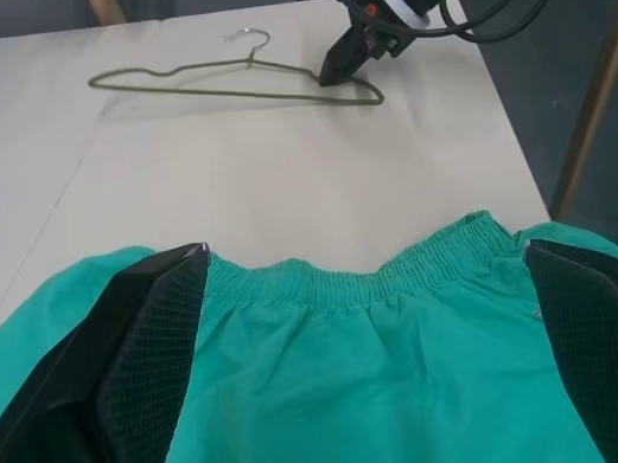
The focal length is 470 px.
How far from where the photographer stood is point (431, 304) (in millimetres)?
238

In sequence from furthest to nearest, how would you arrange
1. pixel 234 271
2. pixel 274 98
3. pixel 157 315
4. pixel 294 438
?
pixel 274 98 > pixel 234 271 > pixel 294 438 > pixel 157 315

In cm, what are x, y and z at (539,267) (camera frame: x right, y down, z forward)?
(4.9, 0.8, 9.7)

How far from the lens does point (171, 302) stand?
0.083 m

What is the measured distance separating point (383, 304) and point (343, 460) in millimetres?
81

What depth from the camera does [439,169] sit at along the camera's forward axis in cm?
34.6

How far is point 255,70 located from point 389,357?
349 millimetres

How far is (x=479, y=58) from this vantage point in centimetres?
43.1

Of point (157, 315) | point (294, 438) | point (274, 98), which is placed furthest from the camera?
point (274, 98)

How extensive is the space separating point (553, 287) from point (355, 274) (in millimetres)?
185

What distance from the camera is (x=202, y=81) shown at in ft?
1.568

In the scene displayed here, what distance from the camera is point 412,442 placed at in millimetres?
204

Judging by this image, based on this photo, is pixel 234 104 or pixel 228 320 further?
pixel 234 104

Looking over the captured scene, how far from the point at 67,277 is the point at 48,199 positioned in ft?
0.478

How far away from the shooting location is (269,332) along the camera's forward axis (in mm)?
245

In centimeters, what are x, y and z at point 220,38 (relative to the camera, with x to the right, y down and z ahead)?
(-10.2, -22.3, 53.3)

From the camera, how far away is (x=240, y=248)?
0.322 meters

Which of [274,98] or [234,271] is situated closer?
[234,271]

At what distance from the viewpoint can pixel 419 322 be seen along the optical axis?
0.233 meters

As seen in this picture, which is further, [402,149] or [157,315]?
[402,149]

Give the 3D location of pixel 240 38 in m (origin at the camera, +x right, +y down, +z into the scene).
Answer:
(-0.078, -0.220, 0.527)

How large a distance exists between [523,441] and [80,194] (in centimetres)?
35.3

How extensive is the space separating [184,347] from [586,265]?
0.245 ft
